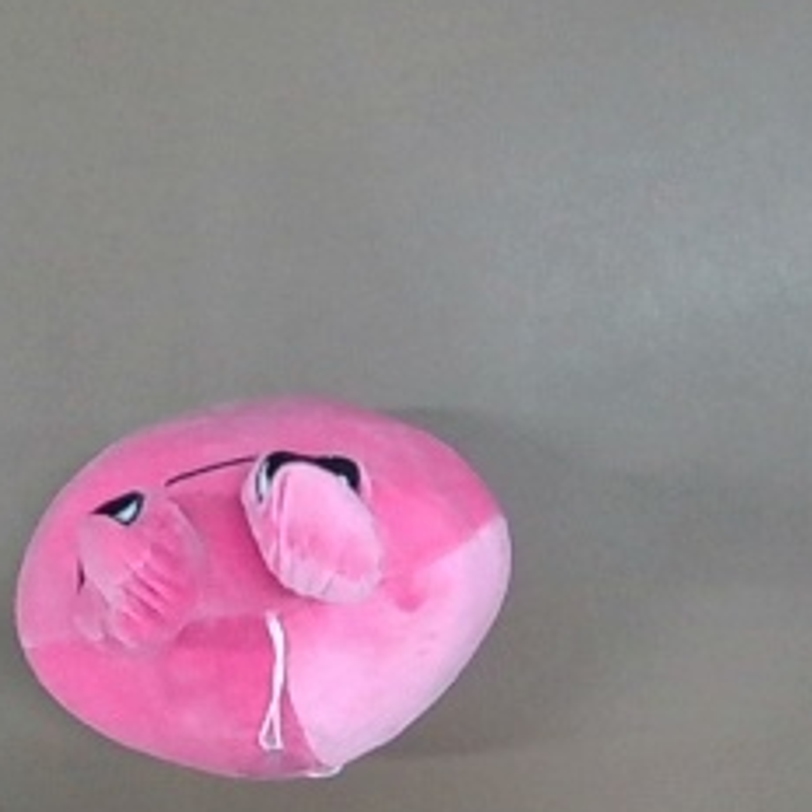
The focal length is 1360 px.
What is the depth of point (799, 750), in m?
0.620
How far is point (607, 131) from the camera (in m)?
0.592
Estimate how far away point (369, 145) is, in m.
0.590
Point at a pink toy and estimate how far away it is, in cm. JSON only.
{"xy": [260, 582], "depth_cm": 45.0}
